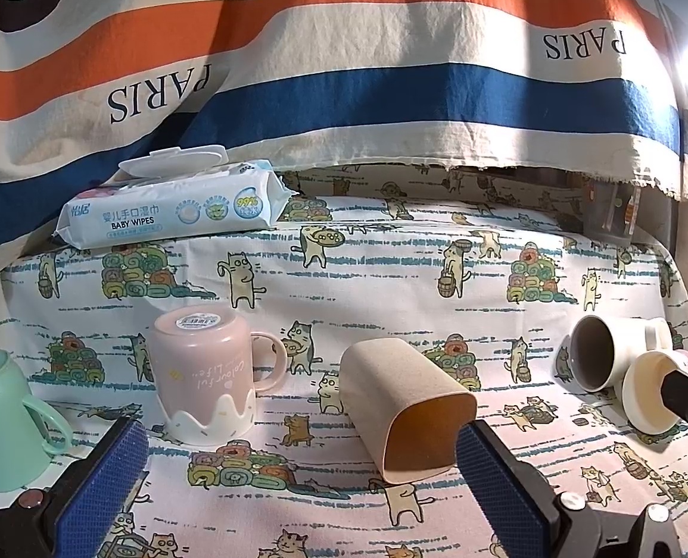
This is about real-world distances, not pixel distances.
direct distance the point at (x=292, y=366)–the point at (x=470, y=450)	0.26 meters.
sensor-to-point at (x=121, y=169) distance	0.30 meters.
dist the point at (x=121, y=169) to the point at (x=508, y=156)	0.40 meters.
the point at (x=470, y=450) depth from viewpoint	0.10 meters.
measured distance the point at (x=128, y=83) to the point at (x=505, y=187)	0.50 meters.
